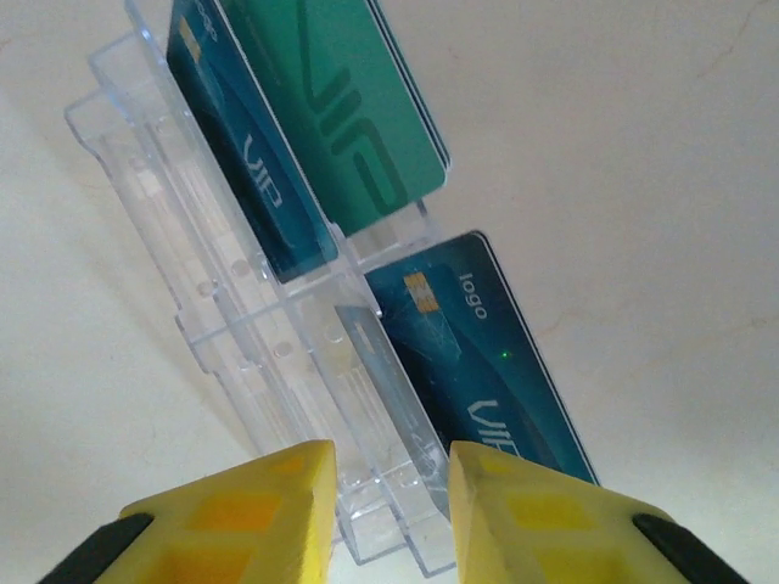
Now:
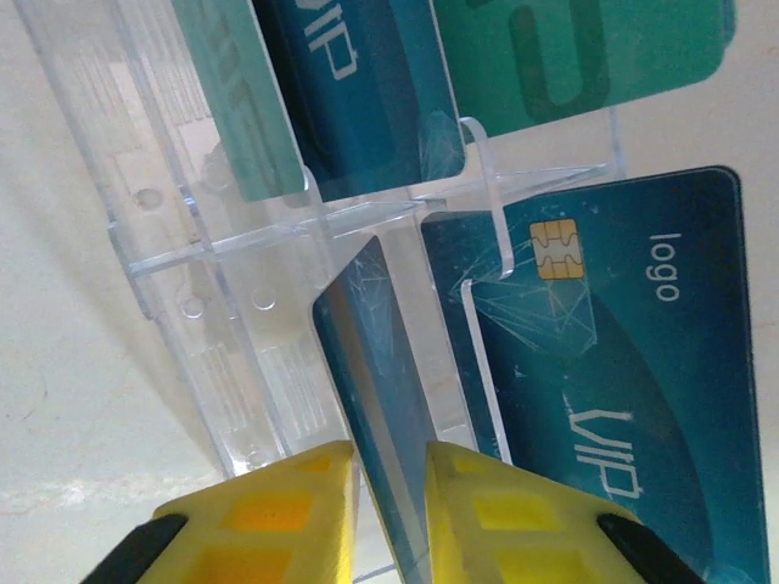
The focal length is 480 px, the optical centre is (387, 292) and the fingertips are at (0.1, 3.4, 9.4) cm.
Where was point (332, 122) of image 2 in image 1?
[281, 231]
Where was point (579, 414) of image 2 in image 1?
[472, 406]
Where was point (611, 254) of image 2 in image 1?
[446, 292]
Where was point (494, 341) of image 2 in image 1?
[413, 360]
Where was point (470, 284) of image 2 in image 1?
[381, 323]
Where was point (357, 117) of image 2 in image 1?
[290, 228]
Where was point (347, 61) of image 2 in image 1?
[277, 197]
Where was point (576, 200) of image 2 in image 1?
[419, 259]
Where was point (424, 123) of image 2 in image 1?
[316, 229]
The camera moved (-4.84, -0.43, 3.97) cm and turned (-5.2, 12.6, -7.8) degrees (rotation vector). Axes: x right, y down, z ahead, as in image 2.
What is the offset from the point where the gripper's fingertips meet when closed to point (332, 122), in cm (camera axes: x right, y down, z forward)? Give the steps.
Match in image 1: (281, 231)
Lens distortion: small
With the camera's turn undone = (281, 231) rotated by (5.2, -12.6, 7.8) degrees = (173, 157)
Shift in x = 173 - 332 = -159 px
Pixels from centre = 173 - 387 = -214 px
Depth = (focal length · move right - pixels from centre · move ahead) / shift = (480 · (-4.84) - (-214) · 3.97) / (-159) = (-2323.2 - (-849.58)) / (-159) = -1473.62 / (-159) = 9.3 cm
Right of the camera = (x - centre x) · depth / focal length = (332 - 387) · 9.3 / 480 = -1.1 cm
Down from the camera = (y - centre y) · depth / focal length = (122 - 292) · 9.3 / 480 = -3.3 cm
Offset = (right, down, depth) - fingertips = (-1.1, -3.3, 9.3) - (0.1, 3.4, 9.4) = (-1.2, -6.7, -0.1) cm
Would closing now pinch that exact spot? no
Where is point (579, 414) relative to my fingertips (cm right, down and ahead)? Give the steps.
Match in image 1: (472, 406)
Lens distortion: small
With the camera's turn undone = (472, 406) rotated by (5.2, -12.6, 7.8) degrees = (352, 363)
Shift in x = 352 - 579 = -227 px
Pixels from centre = 352 - 387 = -35 px
Depth = (focal length · move right - pixels from centre · move ahead) / shift = (480 · (-4.84) - (-35) · 3.97) / (-227) = (-2323.2 - (-138.95)) / (-227) = -2184.25 / (-227) = 9.6 cm
Right of the camera = (x - centre x) · depth / focal length = (579 - 387) · 9.6 / 480 = 3.8 cm
Down from the camera = (y - centre y) · depth / focal length = (414 - 292) · 9.6 / 480 = 2.4 cm
Offset = (right, down, depth) - fingertips = (3.8, 2.4, 9.6) - (0.1, 3.4, 9.4) = (3.7, -1.0, 0.2) cm
Would closing now pinch that exact spot? maybe
